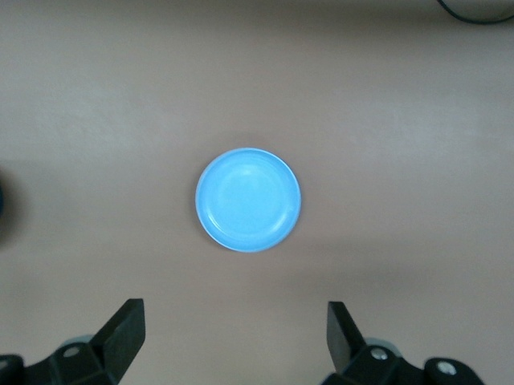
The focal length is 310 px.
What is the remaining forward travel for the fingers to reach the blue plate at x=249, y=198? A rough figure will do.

about 44 cm

